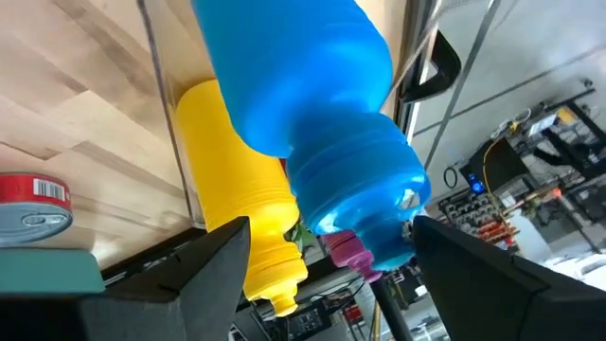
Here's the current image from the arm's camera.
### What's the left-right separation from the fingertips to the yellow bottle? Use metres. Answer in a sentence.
The horizontal offset in the image from the tool tip to the yellow bottle is 0.056m to the left.

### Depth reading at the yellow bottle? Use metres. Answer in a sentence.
The photo places the yellow bottle at a depth of 0.216m.

